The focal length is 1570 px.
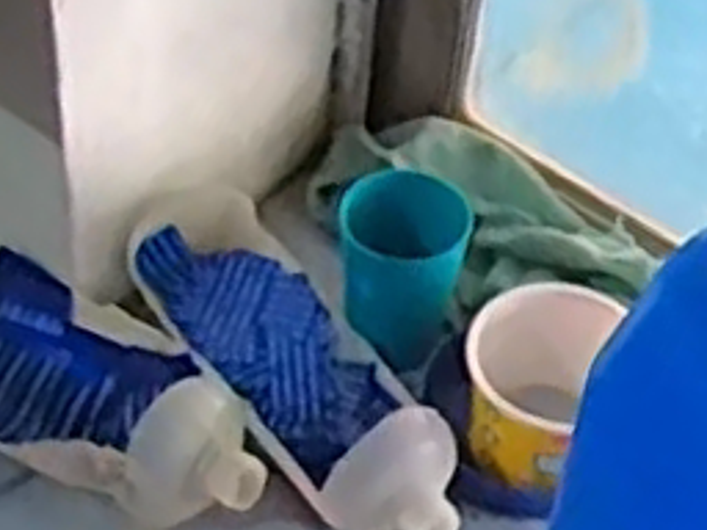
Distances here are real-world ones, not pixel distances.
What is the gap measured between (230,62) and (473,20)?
149 mm

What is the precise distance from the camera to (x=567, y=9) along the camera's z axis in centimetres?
86.3

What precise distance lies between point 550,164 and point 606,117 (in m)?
0.056

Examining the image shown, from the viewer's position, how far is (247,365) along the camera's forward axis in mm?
869

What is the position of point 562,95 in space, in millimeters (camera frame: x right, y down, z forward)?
(121, -99, 911)

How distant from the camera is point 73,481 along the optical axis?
787 mm

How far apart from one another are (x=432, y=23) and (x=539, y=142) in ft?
0.316

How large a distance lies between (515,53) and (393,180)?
112 millimetres

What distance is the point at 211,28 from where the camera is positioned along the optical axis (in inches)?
33.42

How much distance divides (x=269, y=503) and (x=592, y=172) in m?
0.284

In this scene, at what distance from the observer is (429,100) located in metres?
0.970

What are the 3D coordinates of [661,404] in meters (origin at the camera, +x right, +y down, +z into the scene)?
(0.086, 0.039, 0.441)

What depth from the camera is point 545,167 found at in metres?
0.932

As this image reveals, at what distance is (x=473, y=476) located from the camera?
2.710 ft

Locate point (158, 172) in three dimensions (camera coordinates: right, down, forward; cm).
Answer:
(-10.8, -5.1, 87.3)

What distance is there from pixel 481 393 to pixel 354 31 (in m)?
0.251

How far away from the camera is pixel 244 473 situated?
0.769 meters

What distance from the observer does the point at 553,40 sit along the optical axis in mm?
887
